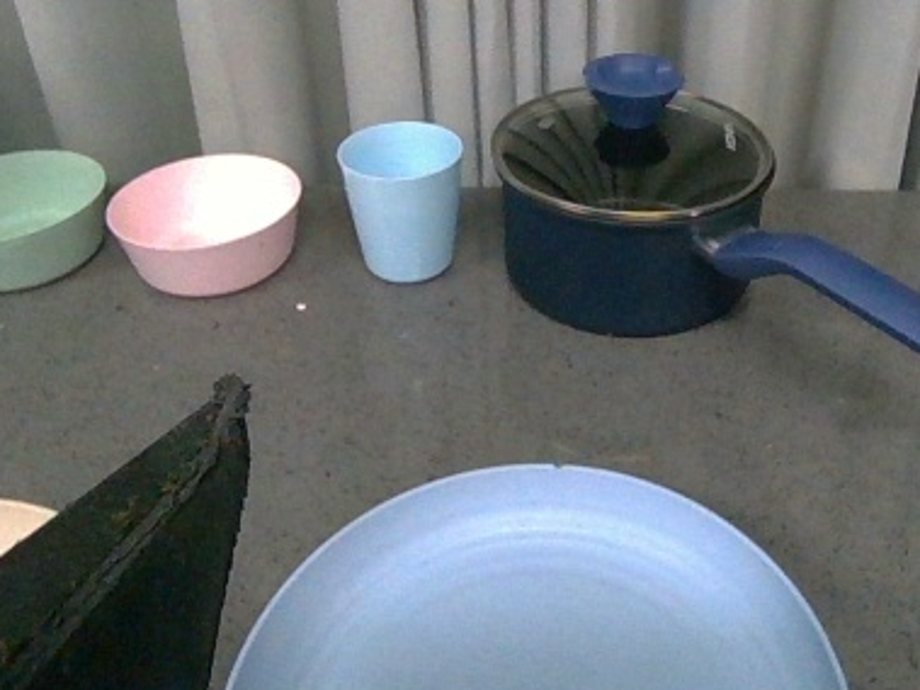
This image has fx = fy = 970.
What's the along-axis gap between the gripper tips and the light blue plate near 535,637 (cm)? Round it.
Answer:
18 centimeters
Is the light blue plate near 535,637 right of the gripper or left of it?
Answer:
left
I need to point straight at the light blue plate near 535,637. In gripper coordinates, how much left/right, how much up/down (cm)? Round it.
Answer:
left 2 centimeters and down 28 centimeters
